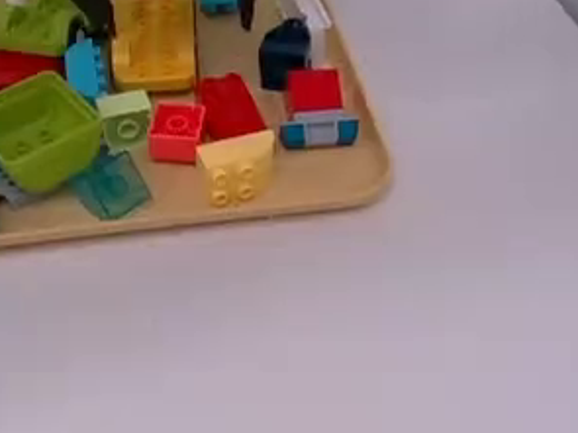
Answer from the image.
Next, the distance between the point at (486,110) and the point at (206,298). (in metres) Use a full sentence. The direct distance between the point at (486,110) and the point at (206,298) works out to 0.244 metres.
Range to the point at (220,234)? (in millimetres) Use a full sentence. In this image, the depth of the point at (220,234) is roughly 455 millimetres.
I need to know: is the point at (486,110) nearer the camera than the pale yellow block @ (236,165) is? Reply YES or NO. NO.
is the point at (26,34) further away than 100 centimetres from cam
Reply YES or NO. NO.
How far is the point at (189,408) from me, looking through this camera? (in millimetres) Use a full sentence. The z-distance from the camera to the point at (189,408) is 372 millimetres.
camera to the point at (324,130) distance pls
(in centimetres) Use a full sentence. Measured from the camera, the point at (324,130) is 50.0 centimetres away.
